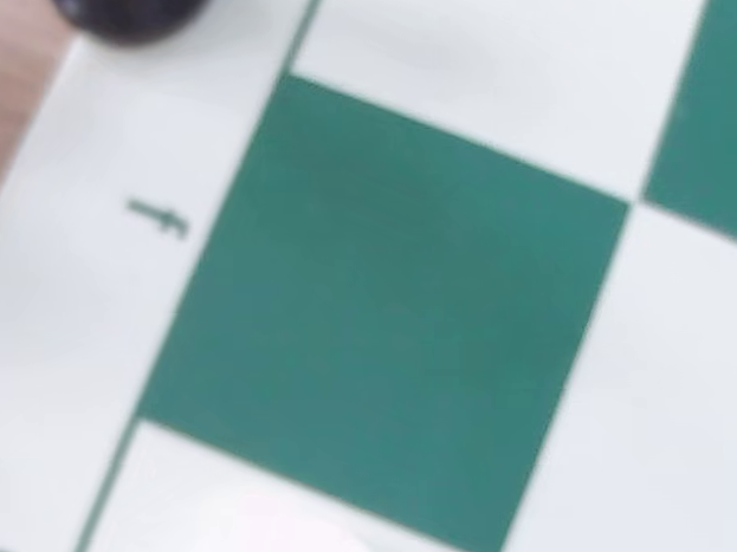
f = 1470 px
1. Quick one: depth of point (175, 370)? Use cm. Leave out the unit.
13.7
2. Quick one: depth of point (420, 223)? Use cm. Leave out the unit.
14.0
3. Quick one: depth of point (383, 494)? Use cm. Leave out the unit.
13.4
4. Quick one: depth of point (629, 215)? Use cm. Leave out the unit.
13.9
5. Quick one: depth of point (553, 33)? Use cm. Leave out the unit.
14.4
